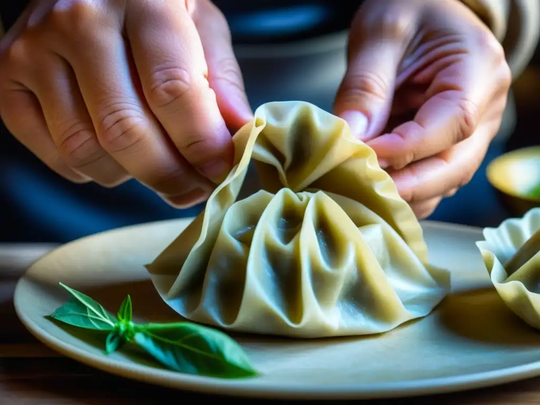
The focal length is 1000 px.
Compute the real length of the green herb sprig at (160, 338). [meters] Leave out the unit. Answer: 0.064
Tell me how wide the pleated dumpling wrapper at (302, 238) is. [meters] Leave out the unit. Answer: 0.100
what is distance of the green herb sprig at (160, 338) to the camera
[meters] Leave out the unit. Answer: 0.314
